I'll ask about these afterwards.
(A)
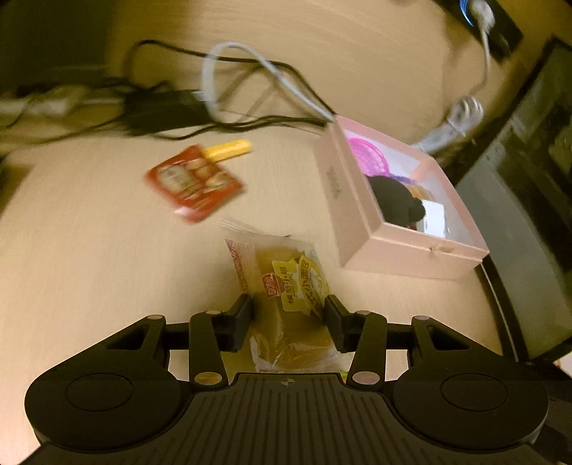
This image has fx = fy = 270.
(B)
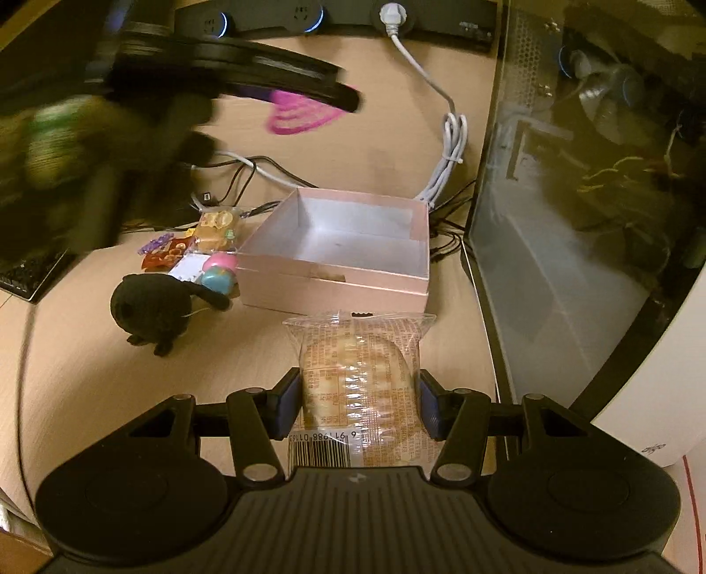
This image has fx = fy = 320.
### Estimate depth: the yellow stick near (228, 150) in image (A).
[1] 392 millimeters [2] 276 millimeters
[2] 276 millimeters

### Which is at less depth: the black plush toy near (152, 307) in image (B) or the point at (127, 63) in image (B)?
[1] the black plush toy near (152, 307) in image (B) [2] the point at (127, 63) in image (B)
[2] the point at (127, 63) in image (B)

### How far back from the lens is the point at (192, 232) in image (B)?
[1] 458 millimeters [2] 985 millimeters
[1] 458 millimeters

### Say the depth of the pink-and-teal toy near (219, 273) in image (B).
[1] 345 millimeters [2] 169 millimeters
[1] 345 millimeters

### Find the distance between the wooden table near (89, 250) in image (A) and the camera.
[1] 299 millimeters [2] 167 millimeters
[2] 167 millimeters

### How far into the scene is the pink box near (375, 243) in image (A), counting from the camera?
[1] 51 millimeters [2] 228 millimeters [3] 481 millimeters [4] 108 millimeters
[2] 228 millimeters

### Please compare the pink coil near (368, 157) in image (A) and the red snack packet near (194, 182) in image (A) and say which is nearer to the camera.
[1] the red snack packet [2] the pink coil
[1] the red snack packet

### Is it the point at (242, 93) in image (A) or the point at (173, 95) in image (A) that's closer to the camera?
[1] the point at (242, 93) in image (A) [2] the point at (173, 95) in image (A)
[2] the point at (173, 95) in image (A)

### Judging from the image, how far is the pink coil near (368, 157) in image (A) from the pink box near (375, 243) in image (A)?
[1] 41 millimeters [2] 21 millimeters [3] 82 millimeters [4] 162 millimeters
[4] 162 millimeters

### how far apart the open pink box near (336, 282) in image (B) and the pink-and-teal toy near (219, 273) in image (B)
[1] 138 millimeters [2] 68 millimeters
[1] 138 millimeters

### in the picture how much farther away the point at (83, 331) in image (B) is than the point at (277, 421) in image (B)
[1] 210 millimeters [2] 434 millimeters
[1] 210 millimeters

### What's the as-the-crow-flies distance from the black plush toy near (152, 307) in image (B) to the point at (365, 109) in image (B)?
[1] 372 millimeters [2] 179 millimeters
[1] 372 millimeters

